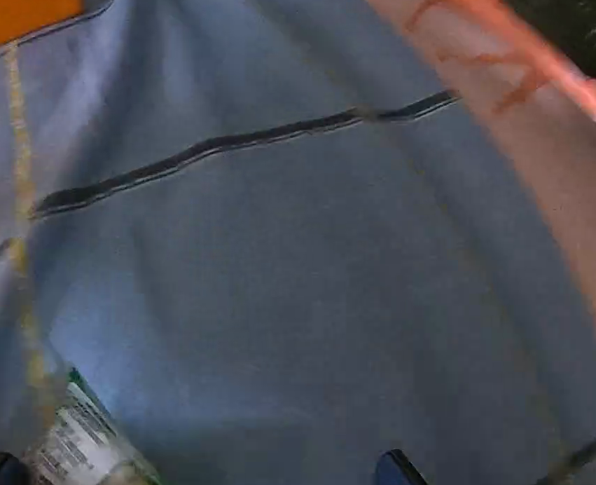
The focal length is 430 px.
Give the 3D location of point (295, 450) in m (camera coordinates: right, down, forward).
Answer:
(0.001, 0.061, 0.119)

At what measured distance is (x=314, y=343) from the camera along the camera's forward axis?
0.136 m

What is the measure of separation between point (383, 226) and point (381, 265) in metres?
0.017

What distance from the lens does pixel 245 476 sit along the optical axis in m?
0.112

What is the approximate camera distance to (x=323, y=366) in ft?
0.436

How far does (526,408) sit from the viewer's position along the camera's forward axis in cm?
13.5

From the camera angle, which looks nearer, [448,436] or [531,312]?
[448,436]

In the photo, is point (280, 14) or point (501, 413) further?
point (280, 14)

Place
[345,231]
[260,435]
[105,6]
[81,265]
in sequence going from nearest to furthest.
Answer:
[260,435]
[81,265]
[345,231]
[105,6]

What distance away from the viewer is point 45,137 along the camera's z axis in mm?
171

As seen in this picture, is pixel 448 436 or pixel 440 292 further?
pixel 440 292

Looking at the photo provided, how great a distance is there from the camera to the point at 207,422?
0.119 meters

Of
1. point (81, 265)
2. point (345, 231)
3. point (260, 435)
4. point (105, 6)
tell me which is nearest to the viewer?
point (260, 435)

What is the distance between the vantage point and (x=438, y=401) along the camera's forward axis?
0.132 metres

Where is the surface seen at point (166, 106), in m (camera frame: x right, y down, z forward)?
(-0.057, -0.065, 0.185)

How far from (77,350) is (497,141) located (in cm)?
21.3

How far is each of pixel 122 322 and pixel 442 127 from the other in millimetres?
169

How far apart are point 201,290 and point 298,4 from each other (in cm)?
20.3

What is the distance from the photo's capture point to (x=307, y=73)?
207 mm

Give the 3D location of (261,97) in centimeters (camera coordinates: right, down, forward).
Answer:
(-1.4, -6.8, 19.3)

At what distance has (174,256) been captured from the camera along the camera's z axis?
0.479 feet

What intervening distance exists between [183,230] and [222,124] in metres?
0.057

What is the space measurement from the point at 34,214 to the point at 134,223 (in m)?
0.044
